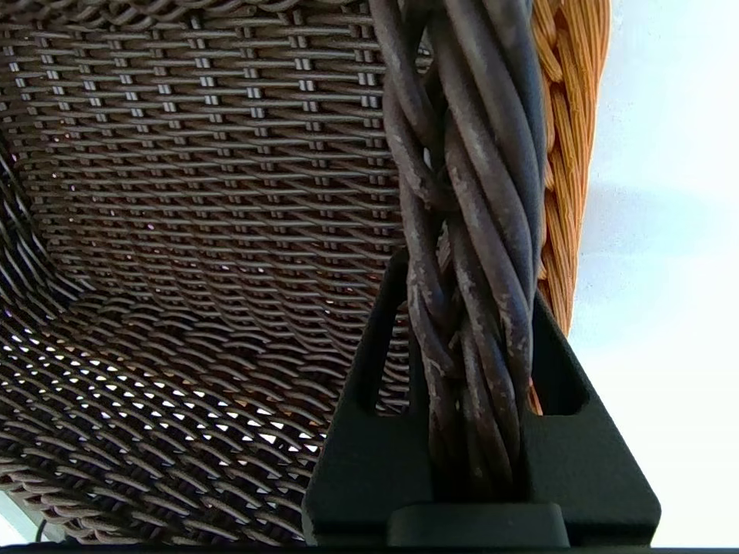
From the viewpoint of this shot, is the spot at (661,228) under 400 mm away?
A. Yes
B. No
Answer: A
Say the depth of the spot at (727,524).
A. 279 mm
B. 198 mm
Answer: A
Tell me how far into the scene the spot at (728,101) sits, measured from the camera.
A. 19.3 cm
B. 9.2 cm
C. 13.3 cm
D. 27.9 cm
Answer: A
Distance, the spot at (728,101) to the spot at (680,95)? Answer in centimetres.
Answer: 1.8 cm
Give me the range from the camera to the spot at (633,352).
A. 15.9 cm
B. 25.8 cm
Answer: B
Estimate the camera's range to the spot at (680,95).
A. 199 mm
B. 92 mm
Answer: A
